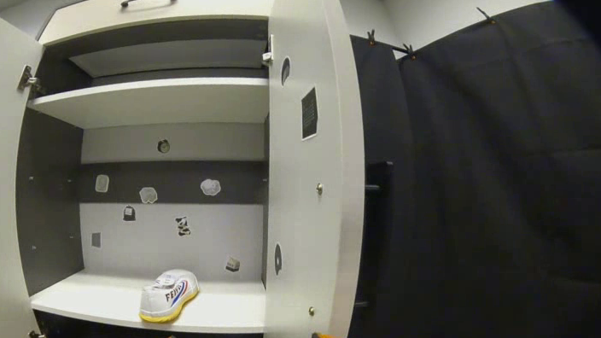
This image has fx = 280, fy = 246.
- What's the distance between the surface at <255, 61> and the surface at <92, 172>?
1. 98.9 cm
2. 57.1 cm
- 2. 57.1 cm
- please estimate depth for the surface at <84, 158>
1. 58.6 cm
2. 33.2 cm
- 1. 58.6 cm
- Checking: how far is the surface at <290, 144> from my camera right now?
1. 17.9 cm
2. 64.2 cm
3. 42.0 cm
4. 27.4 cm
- 4. 27.4 cm
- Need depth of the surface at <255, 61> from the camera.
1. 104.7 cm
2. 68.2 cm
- 2. 68.2 cm
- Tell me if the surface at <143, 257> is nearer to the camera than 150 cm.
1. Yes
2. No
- 1. Yes
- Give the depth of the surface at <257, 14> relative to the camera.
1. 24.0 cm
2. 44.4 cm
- 2. 44.4 cm
